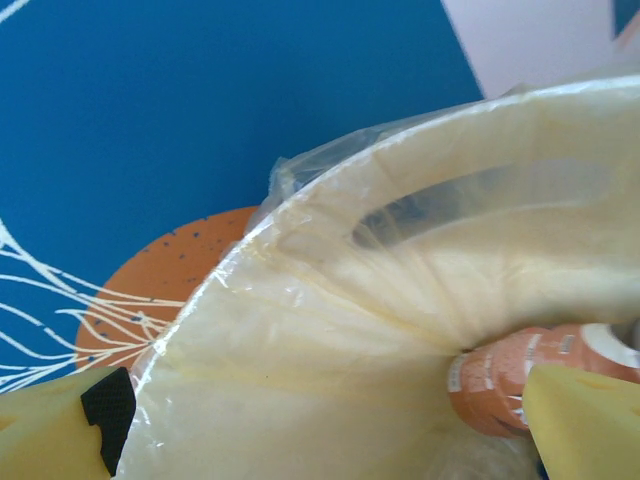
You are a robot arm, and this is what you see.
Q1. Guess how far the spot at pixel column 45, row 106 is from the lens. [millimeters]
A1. Looks like 117 millimeters.

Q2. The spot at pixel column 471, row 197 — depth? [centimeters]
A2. Roughly 14 centimeters.

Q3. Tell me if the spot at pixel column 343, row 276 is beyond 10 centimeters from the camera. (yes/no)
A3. yes

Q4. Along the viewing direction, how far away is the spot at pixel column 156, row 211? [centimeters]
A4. 15 centimeters, roughly.

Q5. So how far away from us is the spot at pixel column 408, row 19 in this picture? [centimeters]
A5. 17 centimeters or so.

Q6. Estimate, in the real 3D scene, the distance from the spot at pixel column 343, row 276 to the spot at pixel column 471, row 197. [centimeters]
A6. My estimate is 6 centimeters.

